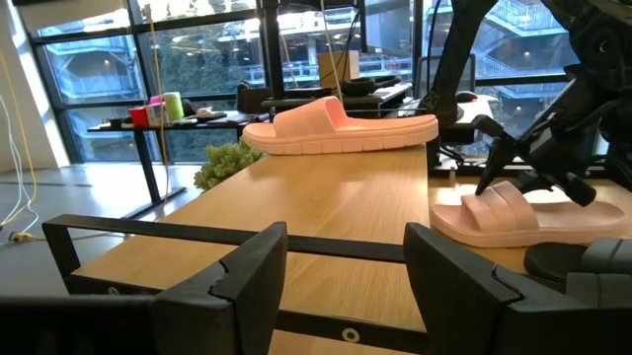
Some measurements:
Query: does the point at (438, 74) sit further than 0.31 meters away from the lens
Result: Yes
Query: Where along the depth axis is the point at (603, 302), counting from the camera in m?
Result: 0.254 meters
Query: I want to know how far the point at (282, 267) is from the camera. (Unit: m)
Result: 0.094 meters
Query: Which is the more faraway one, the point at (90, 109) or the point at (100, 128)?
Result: The point at (90, 109)
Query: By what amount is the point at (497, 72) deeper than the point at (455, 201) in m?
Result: 2.429 meters
